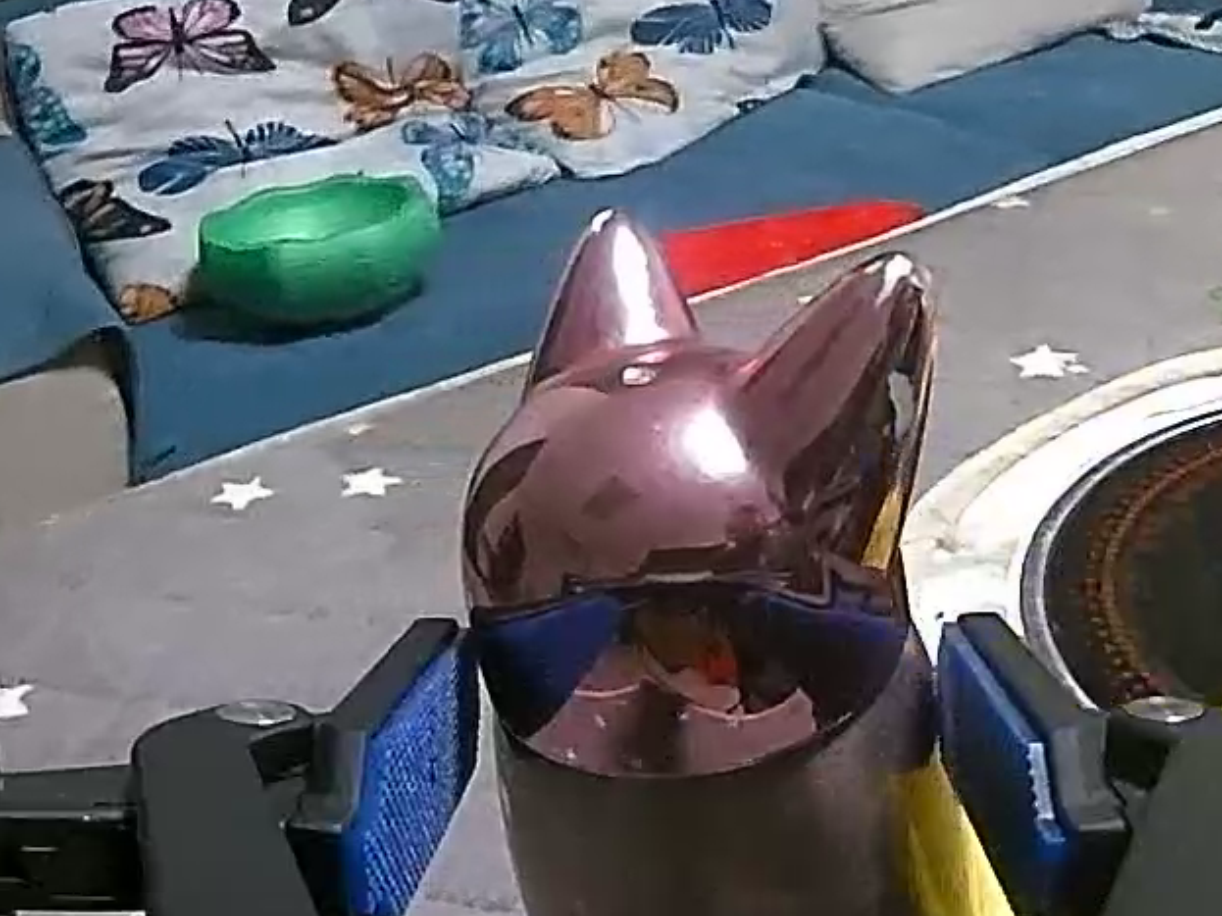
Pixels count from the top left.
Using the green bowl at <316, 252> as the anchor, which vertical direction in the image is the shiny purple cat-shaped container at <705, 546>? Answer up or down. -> down
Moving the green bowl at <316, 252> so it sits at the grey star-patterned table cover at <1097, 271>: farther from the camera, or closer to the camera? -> closer
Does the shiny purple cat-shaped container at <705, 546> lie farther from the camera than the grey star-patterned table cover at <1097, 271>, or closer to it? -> closer
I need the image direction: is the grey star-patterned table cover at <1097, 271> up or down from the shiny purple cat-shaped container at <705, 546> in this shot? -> up
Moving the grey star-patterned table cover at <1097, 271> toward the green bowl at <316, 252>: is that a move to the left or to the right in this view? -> left
